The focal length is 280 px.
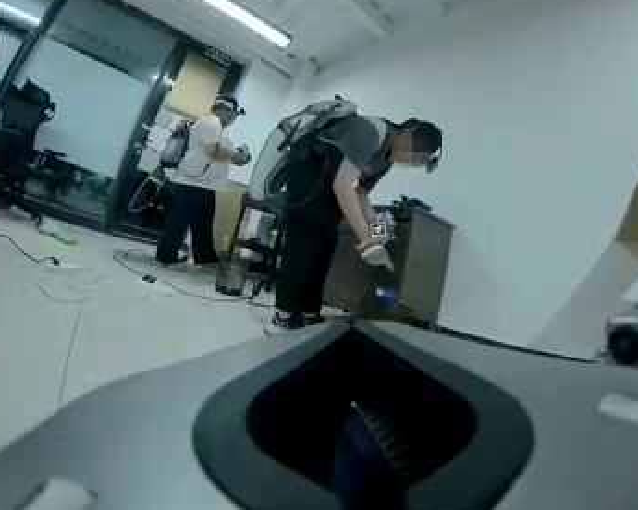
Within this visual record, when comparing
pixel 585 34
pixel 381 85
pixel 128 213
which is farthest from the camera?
pixel 128 213

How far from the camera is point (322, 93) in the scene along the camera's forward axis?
2.998 metres

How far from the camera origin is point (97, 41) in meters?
2.114

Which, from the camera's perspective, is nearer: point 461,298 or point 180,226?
point 461,298

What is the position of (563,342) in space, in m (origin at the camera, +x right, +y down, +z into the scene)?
(1.133, 0.483, 1.071)

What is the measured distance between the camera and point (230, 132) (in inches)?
121.72

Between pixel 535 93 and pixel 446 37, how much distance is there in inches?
40.73

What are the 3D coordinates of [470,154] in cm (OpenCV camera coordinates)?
(97.5, -61.6, 154.8)

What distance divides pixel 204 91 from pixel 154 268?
2.386 metres

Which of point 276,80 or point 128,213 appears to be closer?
point 128,213

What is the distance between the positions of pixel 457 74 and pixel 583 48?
2.989 feet

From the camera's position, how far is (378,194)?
6.935ft

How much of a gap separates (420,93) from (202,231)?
2.111 metres

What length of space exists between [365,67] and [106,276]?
2.893 m

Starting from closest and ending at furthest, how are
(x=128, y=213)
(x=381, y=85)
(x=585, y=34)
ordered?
(x=585, y=34) → (x=381, y=85) → (x=128, y=213)

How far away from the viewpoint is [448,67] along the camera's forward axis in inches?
67.16

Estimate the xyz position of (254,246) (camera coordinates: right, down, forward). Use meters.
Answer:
(-0.567, -0.064, 2.450)

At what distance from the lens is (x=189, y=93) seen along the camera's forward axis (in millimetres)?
2884

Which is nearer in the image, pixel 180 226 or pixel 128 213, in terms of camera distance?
pixel 180 226

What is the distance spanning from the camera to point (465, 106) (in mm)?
1588

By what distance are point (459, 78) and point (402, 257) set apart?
1470mm

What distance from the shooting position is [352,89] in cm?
258.2

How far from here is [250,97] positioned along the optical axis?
123.57 inches
